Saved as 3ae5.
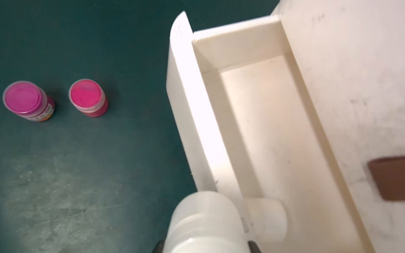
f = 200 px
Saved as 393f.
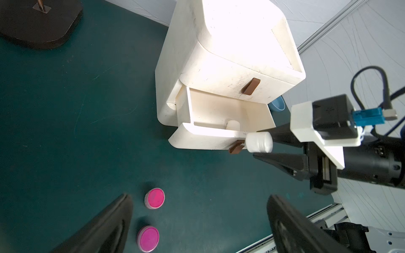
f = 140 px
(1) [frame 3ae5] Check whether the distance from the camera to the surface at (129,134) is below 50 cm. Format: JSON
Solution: {"answer": true}
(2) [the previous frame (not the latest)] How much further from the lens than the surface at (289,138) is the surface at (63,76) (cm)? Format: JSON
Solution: {"answer_cm": 5.1}
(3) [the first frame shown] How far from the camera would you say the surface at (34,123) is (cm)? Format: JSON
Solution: {"answer_cm": 24.0}
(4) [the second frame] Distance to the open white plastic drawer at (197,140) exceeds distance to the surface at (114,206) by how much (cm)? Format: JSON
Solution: {"answer_cm": 15.9}
